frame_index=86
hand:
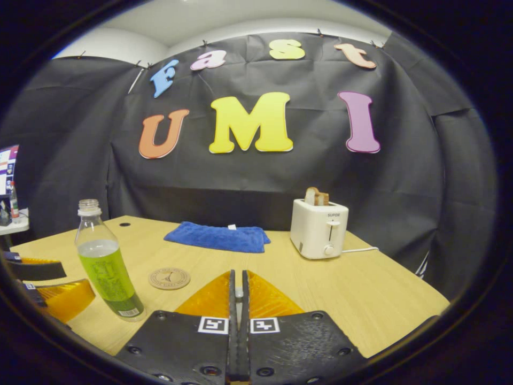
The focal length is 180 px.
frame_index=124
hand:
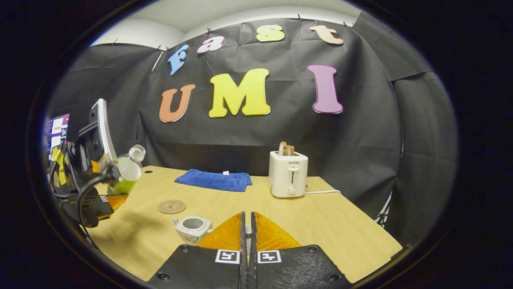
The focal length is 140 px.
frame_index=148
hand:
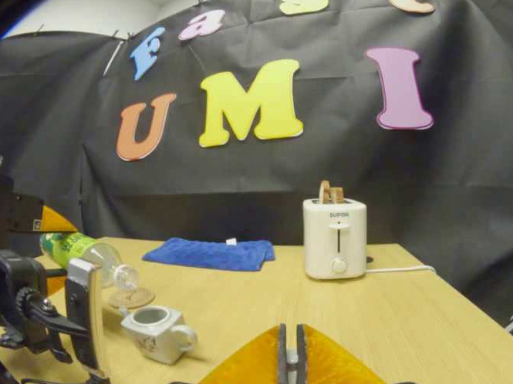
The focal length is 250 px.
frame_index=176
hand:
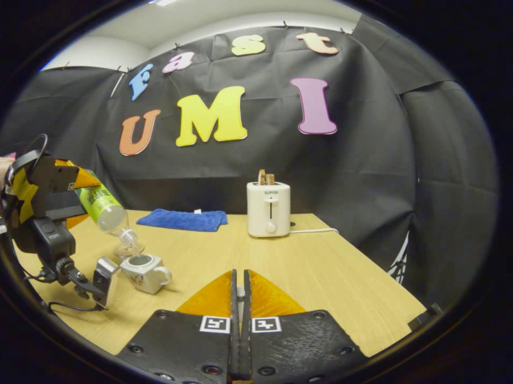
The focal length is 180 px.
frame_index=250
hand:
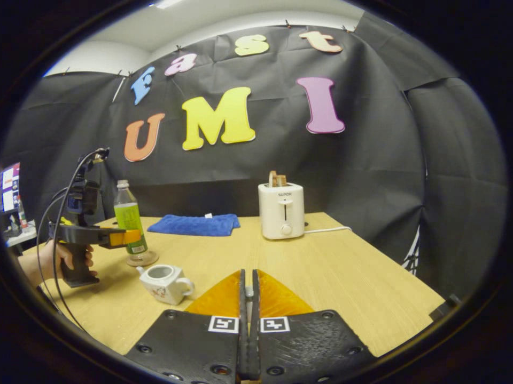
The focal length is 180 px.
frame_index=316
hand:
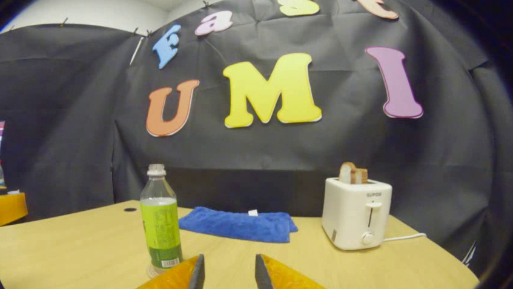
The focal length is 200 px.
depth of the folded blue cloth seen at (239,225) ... 50.7 centimeters.
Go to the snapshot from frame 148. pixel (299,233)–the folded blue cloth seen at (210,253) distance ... 27.2 centimeters.
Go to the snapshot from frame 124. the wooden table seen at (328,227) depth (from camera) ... 24.6 centimeters.
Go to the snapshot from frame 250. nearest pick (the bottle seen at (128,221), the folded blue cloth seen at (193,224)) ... The bottle.
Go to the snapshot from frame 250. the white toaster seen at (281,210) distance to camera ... 45.7 centimeters.
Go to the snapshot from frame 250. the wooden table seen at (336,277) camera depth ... 24.8 centimeters.
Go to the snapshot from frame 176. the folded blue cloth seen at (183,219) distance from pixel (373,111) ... 94.8 centimeters.
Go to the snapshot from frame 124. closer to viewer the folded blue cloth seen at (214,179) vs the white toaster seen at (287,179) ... The white toaster.
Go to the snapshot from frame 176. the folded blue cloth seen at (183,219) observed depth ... 60.2 centimeters.
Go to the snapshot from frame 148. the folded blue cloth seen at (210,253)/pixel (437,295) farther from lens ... The folded blue cloth seen at (210,253).
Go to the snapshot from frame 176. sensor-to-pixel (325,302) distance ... 18.2 centimeters.
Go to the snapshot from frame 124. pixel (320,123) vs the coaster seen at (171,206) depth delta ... 28.9 centimeters.
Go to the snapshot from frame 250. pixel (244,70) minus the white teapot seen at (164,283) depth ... 47.4 centimeters.
